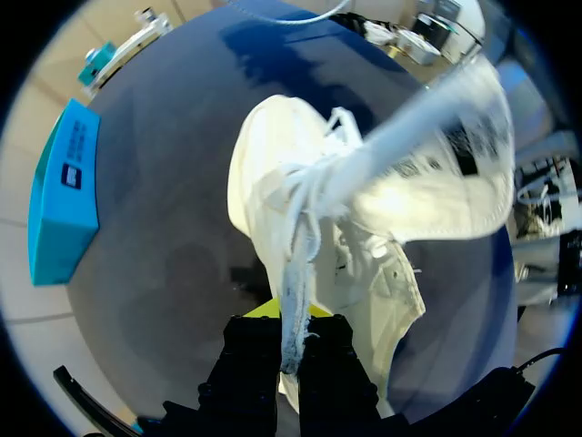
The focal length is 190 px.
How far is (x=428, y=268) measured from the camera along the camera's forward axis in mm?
185

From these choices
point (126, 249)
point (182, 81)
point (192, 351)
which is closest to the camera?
point (192, 351)

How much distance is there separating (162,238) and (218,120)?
0.576 ft

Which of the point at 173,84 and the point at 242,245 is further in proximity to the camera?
the point at 173,84

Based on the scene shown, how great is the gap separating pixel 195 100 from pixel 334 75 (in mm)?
222

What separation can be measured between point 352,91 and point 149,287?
399 millimetres

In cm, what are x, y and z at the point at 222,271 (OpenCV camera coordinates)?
(-7.5, 5.4, 20.1)

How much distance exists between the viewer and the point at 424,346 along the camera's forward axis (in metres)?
0.171

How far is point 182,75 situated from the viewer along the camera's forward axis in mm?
253

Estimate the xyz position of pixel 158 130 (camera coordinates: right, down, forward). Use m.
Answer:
(-0.214, -0.151, 0.235)

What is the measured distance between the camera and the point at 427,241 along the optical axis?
7.42 inches

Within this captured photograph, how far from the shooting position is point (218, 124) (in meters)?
0.226

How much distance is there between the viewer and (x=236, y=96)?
231 mm

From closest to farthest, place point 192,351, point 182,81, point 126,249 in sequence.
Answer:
point 192,351, point 126,249, point 182,81

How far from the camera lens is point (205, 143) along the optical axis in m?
0.223

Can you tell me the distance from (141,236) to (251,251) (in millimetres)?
170

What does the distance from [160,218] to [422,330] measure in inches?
14.72

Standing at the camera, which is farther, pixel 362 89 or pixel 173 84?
pixel 173 84

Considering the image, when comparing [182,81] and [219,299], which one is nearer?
[219,299]

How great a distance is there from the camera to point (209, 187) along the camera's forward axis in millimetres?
214

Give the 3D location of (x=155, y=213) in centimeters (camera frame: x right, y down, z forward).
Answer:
(-18.1, -1.3, 21.6)

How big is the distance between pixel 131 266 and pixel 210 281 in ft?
0.477

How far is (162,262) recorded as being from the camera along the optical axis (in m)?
0.207
